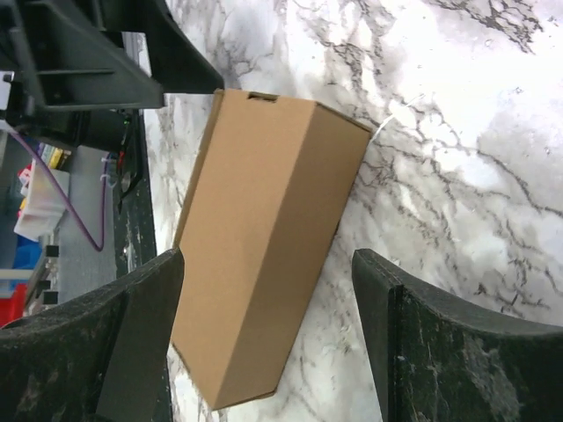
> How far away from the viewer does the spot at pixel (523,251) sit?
14.0 centimeters
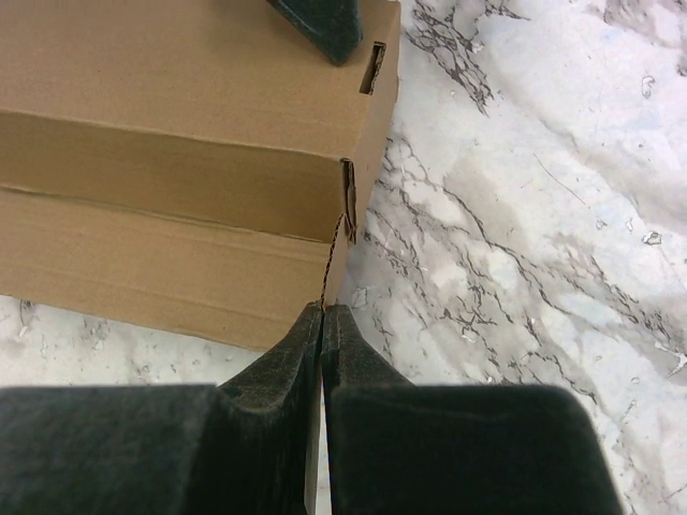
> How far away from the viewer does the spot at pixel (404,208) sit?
21.4 centimeters
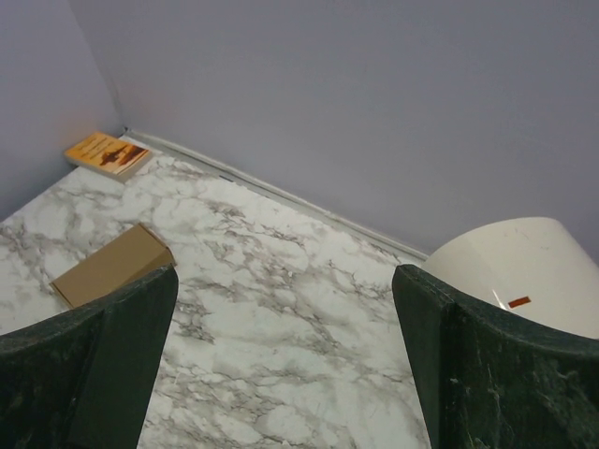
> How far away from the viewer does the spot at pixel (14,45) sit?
70.6 centimeters
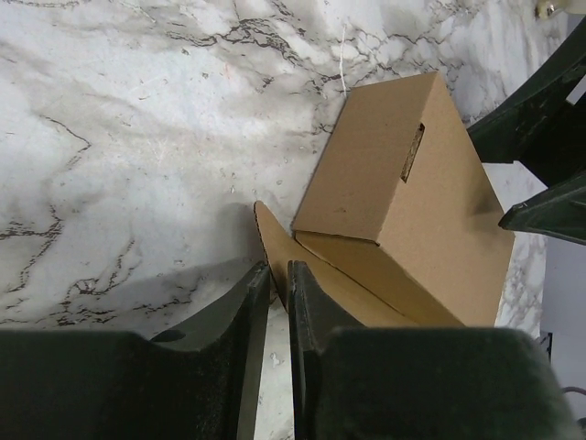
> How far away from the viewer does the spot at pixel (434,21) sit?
27.0 centimeters
